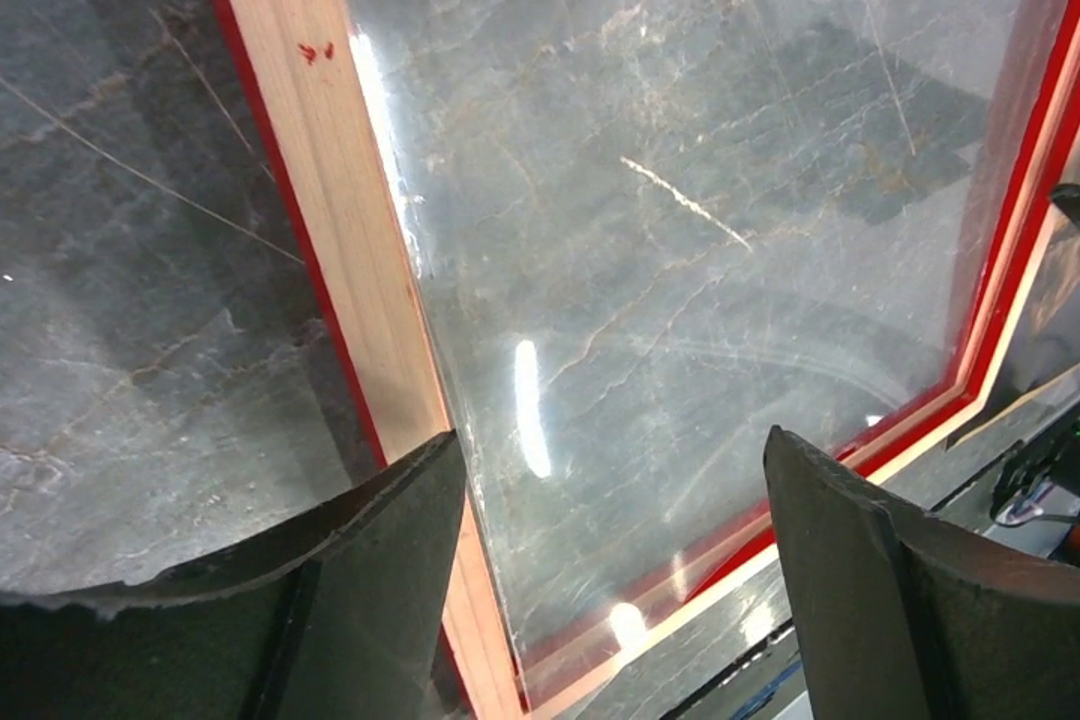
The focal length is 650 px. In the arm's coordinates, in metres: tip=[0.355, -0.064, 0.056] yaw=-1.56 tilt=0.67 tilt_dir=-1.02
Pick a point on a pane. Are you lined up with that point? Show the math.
Pane: at (701, 176)
Going straight down, the gripper lands at: (517, 350)
Gap right in the picture ≈ 0.063 m
Gap up in the picture ≈ 0.039 m
Picture right, in the arm's axes = (cos(yaw), sin(yaw)) = (cos(-1.56), sin(-1.56)) = (0.011, -1.000)
Picture up, in the arm's axes = (-sin(yaw), cos(yaw)) = (1.000, 0.011)
Move = gap right * picture right + gap up * picture up = 0.063 * (0.011, -1.000) + 0.039 * (1.000, 0.011) = (0.040, -0.063) m
Goal = tip + move = (0.355, -0.064) + (0.040, -0.063) = (0.395, -0.127) m
Distance to move = sqrt(0.040^2 + (-0.063)^2) = 0.075 m
Lined up (within 0.02 m)? 0.075 >= 0.02, so no
